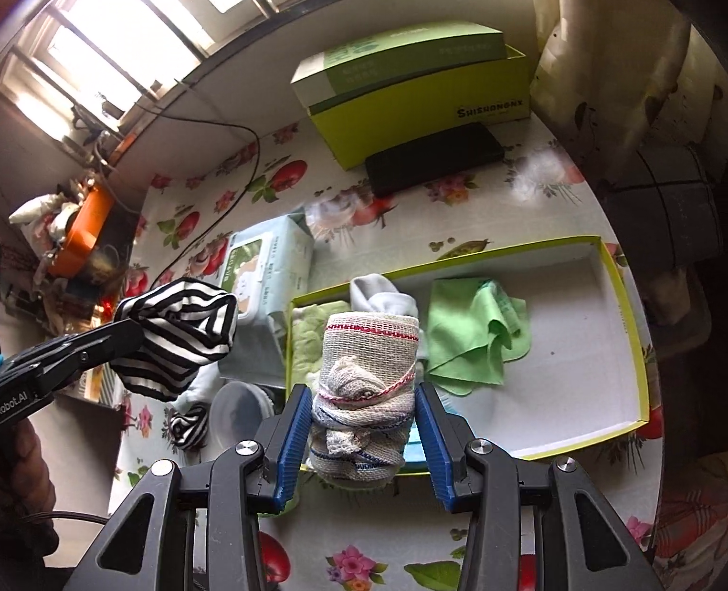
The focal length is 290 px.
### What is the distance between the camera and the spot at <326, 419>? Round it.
11 centimeters

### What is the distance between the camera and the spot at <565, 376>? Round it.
18 centimeters

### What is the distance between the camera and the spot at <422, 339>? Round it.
22 centimeters

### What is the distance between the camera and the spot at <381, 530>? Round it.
19 centimeters

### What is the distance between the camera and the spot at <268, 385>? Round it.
25 centimeters

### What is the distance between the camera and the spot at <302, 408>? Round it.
10 centimeters

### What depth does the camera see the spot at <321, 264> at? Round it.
32 centimeters

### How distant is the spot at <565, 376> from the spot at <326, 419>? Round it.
19 centimeters

